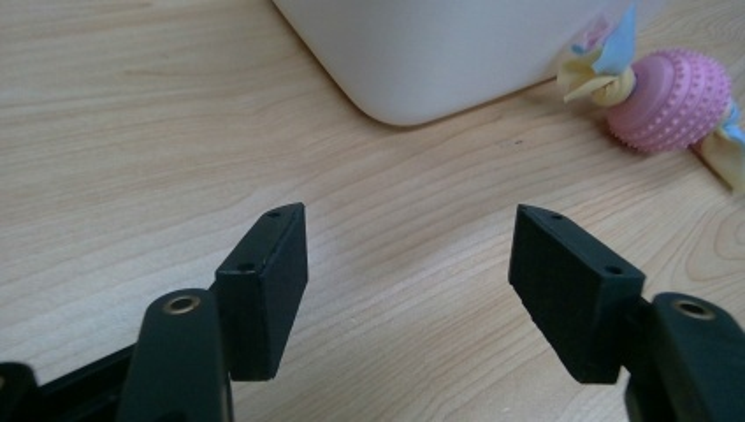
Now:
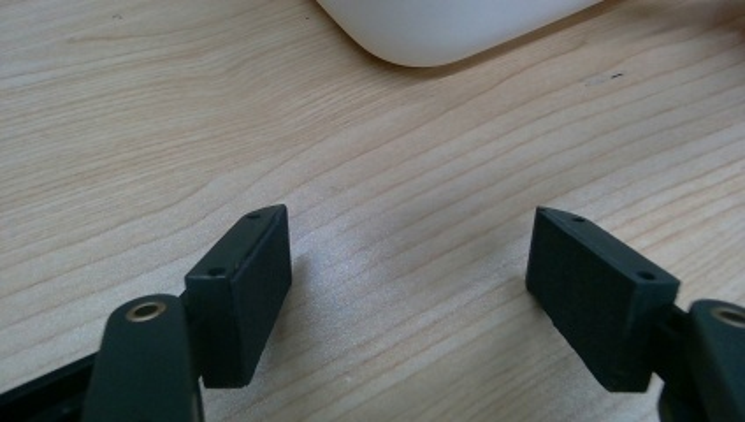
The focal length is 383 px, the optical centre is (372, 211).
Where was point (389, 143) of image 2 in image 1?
[374, 175]
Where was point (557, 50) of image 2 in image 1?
[483, 120]
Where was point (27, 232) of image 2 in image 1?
[120, 220]
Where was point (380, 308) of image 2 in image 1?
[371, 281]
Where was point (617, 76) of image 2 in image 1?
[519, 142]
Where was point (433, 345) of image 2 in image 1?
[403, 303]
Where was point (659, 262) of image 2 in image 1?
hidden
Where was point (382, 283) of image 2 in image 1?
[372, 266]
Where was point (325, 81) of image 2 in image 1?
[330, 127]
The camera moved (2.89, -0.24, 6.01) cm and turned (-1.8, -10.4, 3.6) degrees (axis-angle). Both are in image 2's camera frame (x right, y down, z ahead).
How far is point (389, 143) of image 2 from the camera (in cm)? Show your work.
In image 1: (374, 175)
Lens distortion: small
Without the rotation = (374, 175) rotated by (1.8, 10.4, -3.6) degrees = (442, 160)
Disparity in x = 442 - 389 = 53 px
Pixels from centre = 442 - 372 = 70 px
Depth = (focal length * move right - pixels from centre * move ahead) / disparity = (383 * 2.89 - 70 * 6.01) / 53 = (1106.87 - 420.7) / 53 = 686.17 / 53 = 12.9 cm
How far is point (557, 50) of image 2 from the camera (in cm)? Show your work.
In image 1: (483, 120)
Lens distortion: small
Without the rotation = (483, 120) rotated by (1.8, 10.4, -3.6) degrees = (558, 90)
Disparity in y = 90 - 50 = 40 px
Pixels from centre = 90 - 211 = -121 px
Depth = (focal length * move down - pixels from centre * move ahead) / disparity = (383 * (-0.24) - (-121) * 6.01) / 40 = (-91.92 - (-727.21)) / 40 = 635.29 / 40 = 15.9 cm
